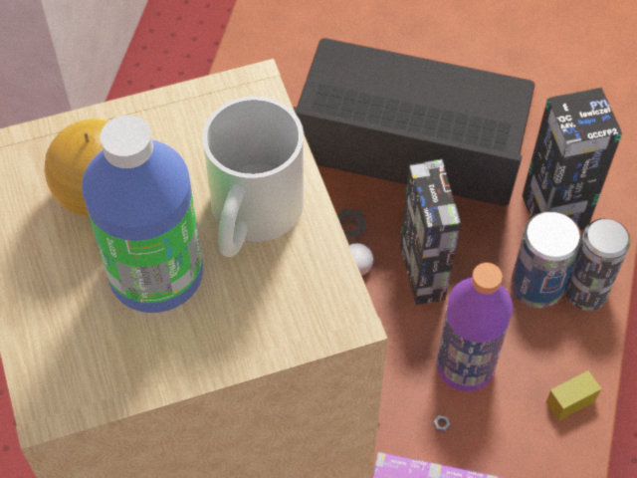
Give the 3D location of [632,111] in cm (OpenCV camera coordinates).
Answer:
(42.4, -17.3, 164.9)

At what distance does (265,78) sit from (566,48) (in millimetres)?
854

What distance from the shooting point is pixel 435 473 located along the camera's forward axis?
1334 millimetres

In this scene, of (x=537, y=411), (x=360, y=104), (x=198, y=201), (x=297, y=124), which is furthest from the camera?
(x=360, y=104)

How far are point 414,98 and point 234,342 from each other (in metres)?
0.87

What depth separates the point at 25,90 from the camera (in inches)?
98.72

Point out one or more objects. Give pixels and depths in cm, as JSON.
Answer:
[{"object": "bottle", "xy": [143, 217], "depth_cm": 75.2}]

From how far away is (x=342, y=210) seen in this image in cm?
154.0

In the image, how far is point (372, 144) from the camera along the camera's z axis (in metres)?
1.46

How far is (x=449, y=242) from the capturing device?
1.38 metres

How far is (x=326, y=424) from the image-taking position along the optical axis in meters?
0.93

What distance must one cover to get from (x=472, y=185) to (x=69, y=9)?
3.857 feet

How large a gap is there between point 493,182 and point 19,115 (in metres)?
1.41

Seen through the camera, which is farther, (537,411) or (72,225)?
(537,411)

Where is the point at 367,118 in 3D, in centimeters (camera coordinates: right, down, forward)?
(6.6, -16.1, 162.5)

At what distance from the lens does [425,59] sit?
1.68 meters

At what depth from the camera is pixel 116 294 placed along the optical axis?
84.9cm

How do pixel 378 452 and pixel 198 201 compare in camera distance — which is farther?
pixel 378 452
